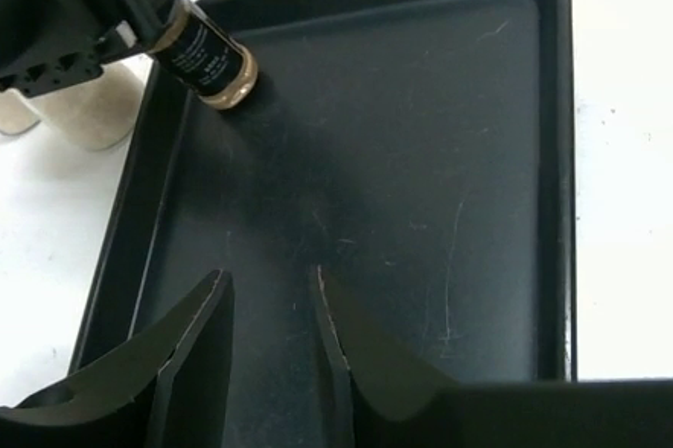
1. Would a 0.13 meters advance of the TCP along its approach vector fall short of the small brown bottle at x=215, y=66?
yes
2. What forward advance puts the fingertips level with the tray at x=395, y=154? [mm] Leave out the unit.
134
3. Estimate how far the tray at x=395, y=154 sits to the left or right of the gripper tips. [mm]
right: 59
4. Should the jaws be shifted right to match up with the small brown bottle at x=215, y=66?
no
